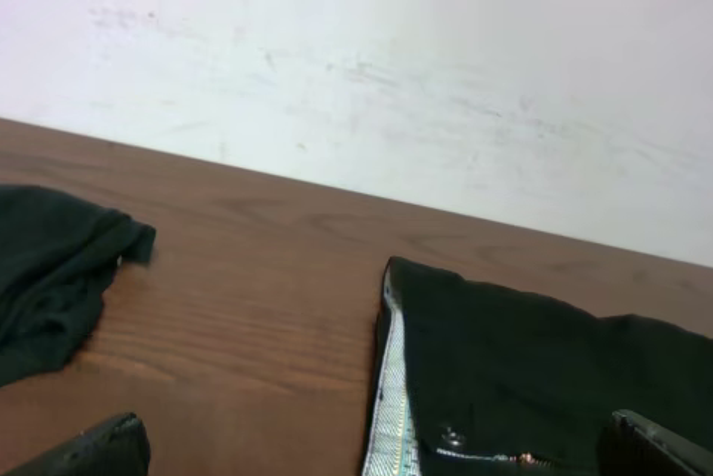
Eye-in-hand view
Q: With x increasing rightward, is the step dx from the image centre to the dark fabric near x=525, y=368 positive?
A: yes
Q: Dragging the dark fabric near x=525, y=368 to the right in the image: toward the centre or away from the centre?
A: away from the centre
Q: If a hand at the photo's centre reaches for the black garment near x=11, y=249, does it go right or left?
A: left
